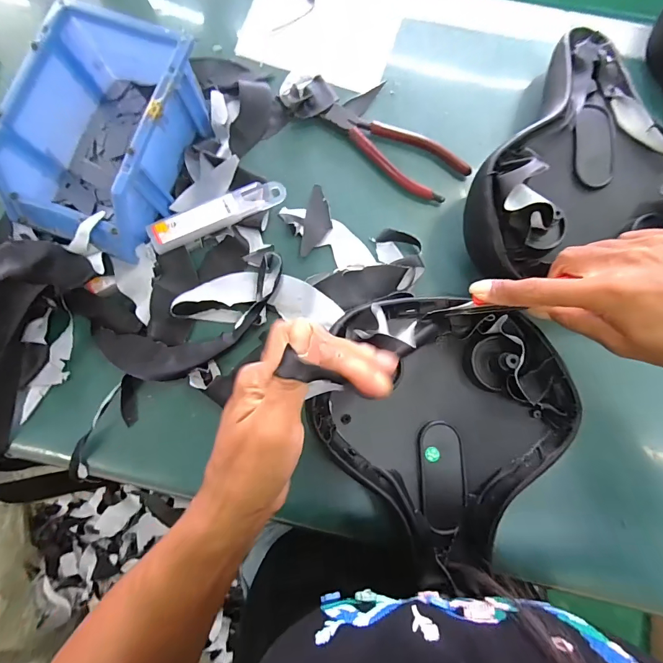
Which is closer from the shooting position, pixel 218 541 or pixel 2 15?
pixel 218 541

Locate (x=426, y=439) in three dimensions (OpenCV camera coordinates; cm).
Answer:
(6.9, 7.8, 27.2)

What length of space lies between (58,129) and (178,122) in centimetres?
11.2

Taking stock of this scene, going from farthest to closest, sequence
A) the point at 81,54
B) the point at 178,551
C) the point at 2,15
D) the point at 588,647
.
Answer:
the point at 2,15
the point at 81,54
the point at 178,551
the point at 588,647

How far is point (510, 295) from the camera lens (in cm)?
24.1

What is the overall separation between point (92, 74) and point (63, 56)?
30mm

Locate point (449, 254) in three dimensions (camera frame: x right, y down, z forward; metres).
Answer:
(0.107, -0.070, 0.335)

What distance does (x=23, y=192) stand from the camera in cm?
30.7

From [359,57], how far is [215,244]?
237 mm

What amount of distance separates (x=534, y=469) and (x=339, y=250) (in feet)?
0.746

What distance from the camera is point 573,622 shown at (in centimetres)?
18.0

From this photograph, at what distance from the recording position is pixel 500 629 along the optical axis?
16.5 cm

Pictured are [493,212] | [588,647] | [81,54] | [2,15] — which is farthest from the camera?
[2,15]

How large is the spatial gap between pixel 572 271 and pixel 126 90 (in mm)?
427

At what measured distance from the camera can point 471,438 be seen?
0.939 ft

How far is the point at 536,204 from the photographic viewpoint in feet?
0.859

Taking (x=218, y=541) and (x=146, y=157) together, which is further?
(x=146, y=157)

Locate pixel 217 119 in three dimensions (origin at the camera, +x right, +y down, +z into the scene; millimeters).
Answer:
(-107, -199, 340)

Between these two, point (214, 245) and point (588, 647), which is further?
point (214, 245)

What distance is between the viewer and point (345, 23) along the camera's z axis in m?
0.367

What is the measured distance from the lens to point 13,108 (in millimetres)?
281

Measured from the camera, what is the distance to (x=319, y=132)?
0.348 metres

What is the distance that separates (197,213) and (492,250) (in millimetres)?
250
